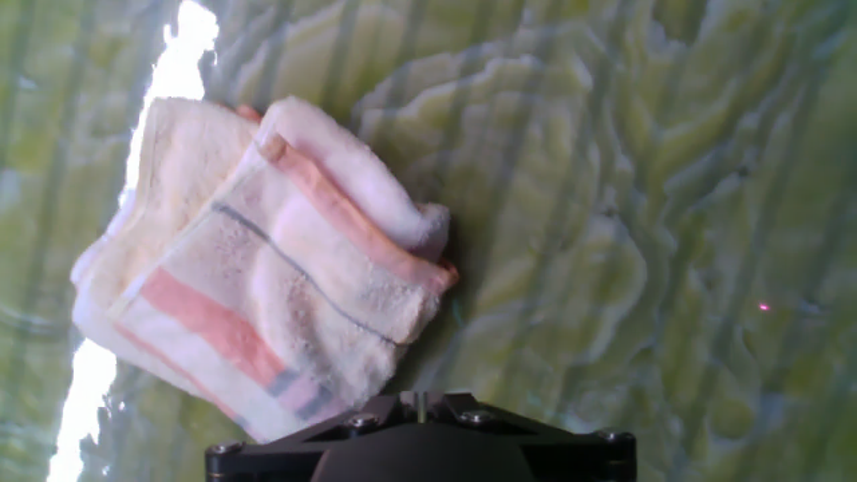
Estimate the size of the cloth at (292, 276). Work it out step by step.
Actual size ≈ 17.7 cm
Endpoints: (140, 185), (407, 346)
Apparent size = sqrt((407 - 140)^2 + (346 - 185)^2) = 312 px
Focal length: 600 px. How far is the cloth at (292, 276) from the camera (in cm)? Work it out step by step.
Depth = focal length * actual size / apparent size = 600 * 17.7 / 312 = 34.0 cm
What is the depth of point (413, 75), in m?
0.374
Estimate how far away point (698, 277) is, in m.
0.377
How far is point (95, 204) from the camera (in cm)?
39.6
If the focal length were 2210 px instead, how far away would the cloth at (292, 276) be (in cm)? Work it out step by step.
Depth = focal length * actual size / apparent size = 2210 * 17.7 / 312 = 125.4 cm
